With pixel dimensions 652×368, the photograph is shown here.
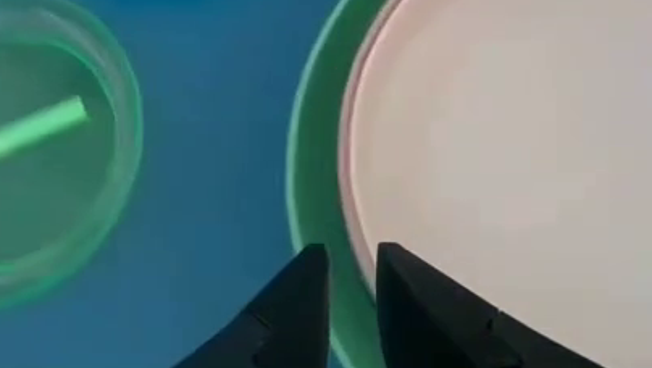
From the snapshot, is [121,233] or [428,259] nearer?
[428,259]

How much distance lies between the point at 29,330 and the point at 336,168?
0.16 m

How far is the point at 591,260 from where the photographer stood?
0.19m

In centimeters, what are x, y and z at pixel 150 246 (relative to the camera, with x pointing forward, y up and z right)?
(24.0, -2.9, -8.2)

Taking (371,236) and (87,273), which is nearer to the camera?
(371,236)

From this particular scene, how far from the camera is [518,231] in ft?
0.63

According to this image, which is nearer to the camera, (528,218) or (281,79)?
(528,218)

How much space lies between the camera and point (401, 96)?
0.20 meters

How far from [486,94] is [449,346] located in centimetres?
15.3

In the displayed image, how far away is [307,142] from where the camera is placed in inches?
7.98

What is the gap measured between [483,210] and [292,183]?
0.232 ft

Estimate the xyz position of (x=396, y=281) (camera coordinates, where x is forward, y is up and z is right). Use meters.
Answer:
(0.089, -0.016, 0.012)

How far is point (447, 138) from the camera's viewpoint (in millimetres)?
199

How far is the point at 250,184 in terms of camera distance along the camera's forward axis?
0.798 feet

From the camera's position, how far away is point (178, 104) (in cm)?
25.4

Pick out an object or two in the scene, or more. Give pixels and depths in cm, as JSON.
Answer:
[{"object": "pale pink plate", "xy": [589, 131], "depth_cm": 19.8}]

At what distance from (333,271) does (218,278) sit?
0.223ft

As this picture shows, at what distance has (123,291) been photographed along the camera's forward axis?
9.32 inches
